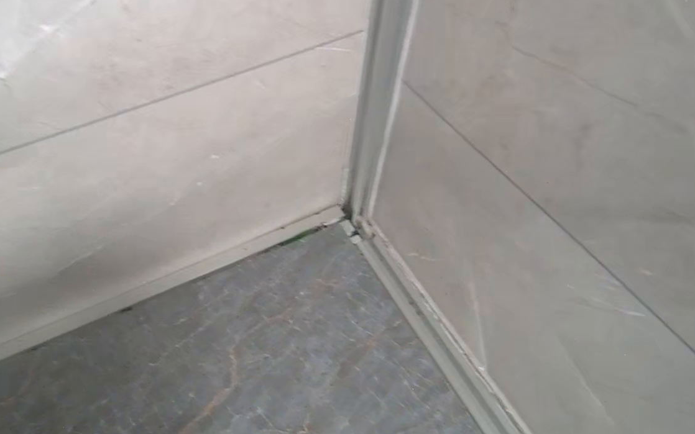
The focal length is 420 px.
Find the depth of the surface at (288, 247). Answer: 56.6 centimetres
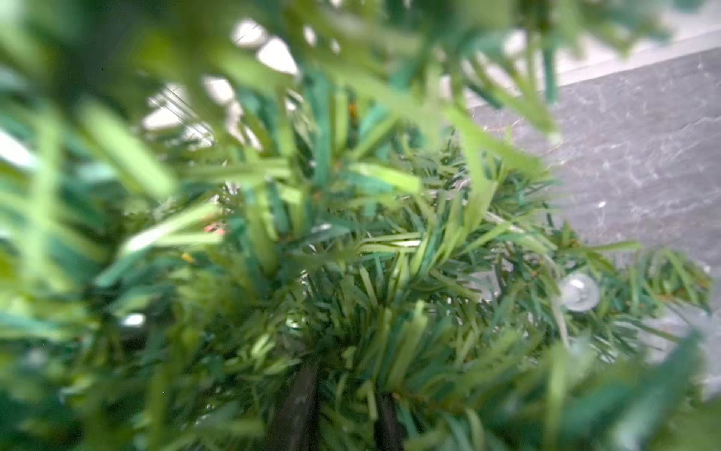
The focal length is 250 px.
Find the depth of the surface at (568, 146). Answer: 29.1 centimetres
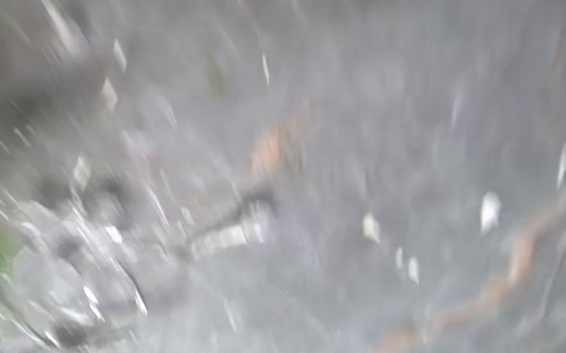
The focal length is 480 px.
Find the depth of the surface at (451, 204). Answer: 24.5 centimetres
